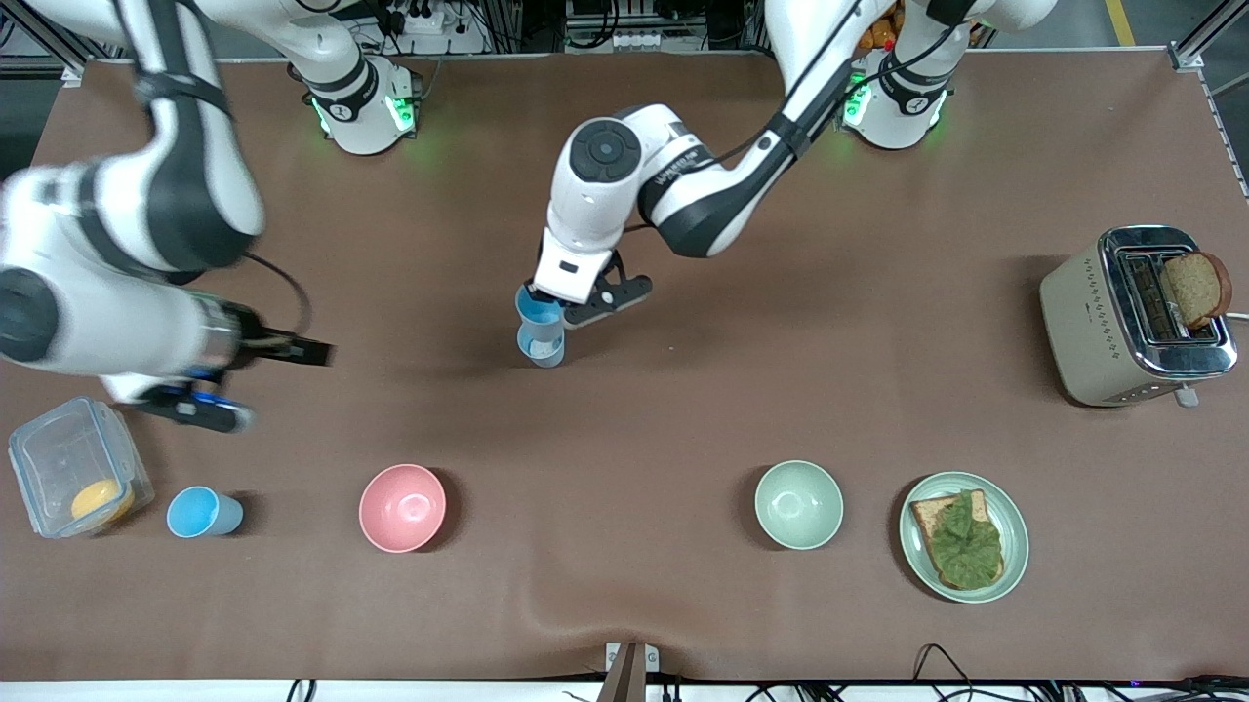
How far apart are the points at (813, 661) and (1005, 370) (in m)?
0.587
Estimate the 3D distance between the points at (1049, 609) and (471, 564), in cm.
88.2
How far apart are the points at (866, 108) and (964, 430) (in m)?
0.617
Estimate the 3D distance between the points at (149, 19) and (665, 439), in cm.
82.3
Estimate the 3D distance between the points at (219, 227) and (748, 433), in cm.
80.2
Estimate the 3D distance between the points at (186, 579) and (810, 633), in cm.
96.9
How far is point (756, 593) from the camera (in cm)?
98.4
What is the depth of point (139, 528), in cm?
103.9
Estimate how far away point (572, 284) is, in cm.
71.8
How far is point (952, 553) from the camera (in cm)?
96.7
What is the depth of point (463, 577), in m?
1.003
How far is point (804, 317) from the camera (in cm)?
114.4
